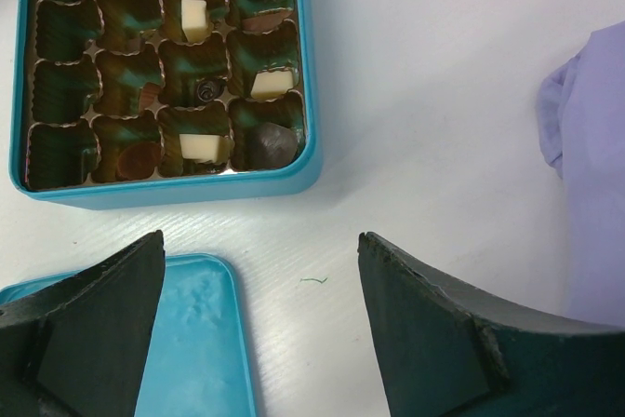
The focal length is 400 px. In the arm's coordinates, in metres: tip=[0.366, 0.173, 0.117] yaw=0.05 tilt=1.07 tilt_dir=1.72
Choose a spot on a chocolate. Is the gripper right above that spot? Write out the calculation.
Chocolate: at (139, 158)
Spot straight below the gripper: (291, 250)
Gap right in the picture ≈ -0.095 m
Gap up in the picture ≈ 0.058 m
Picture right, in the arm's axes = (cos(yaw), sin(yaw)) = (cos(0.05), sin(0.05)) = (0.999, 0.050)
Picture up, in the arm's axes = (-sin(yaw), cos(yaw)) = (-0.050, 0.999)
Move = gap right × picture right + gap up × picture up = -0.095 × (0.999, 0.050) + 0.058 × (-0.050, 0.999) = (-0.098, 0.053) m
Target = tip + move = (0.366, 0.173) + (-0.098, 0.053) = (0.268, 0.226) m
Distance to move = √((-0.098)² + 0.053²) = 0.111 m
Lined up (within 0.02 m)? 0.111 ≥ 0.02, so no
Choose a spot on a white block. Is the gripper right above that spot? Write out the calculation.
White block: at (195, 23)
Spot straight below the gripper: (291, 250)
Gap right in the picture ≈ -0.055 m
Gap up in the picture ≈ 0.141 m
Picture right, in the arm's axes = (cos(yaw), sin(yaw)) = (cos(0.05), sin(0.05)) = (0.999, 0.050)
Picture up, in the arm's axes = (-sin(yaw), cos(yaw)) = (-0.050, 0.999)
Move = gap right × picture right + gap up × picture up = -0.055 × (0.999, 0.050) + 0.141 × (-0.050, 0.999) = (-0.062, 0.138) m
Target = tip + move = (0.366, 0.173) + (-0.062, 0.138) = (0.304, 0.311) m
Distance to move = √((-0.062)² + 0.138²) = 0.151 m
Lined up (within 0.02 m)? 0.151 ≥ 0.02, so no
